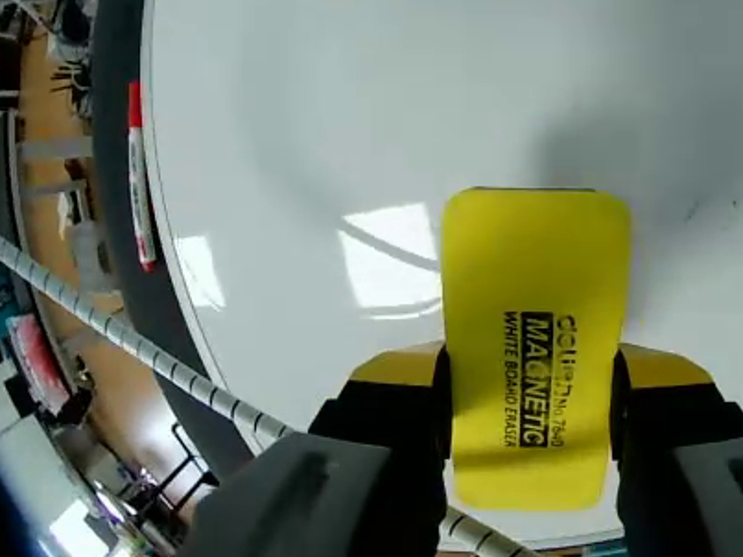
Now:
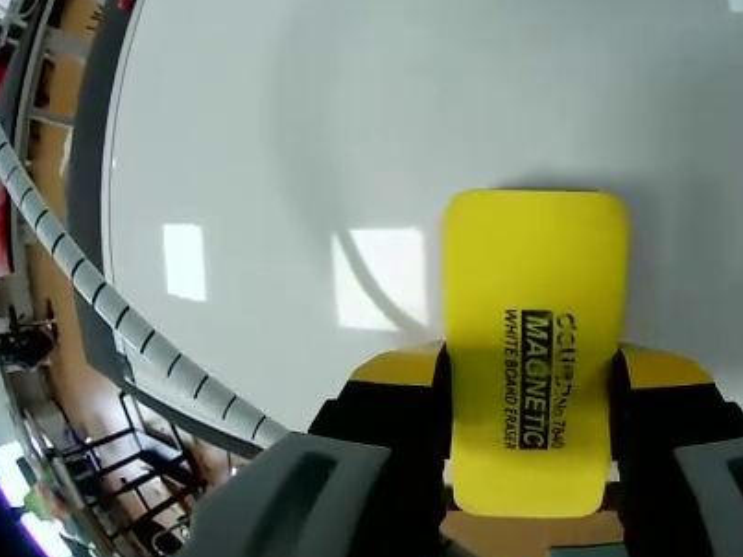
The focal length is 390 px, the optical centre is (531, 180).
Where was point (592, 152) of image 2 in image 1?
hidden
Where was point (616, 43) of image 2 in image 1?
hidden
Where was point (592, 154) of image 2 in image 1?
hidden
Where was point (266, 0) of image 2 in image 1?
hidden
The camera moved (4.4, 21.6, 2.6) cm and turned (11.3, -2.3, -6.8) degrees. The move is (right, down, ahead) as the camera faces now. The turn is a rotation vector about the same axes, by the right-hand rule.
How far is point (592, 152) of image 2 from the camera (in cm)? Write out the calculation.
In image 1: hidden, so can't triangulate
Depth by eye: about 13.1 cm
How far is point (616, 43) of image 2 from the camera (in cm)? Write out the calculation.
In image 1: hidden, so can't triangulate
Depth by eye: about 13.5 cm
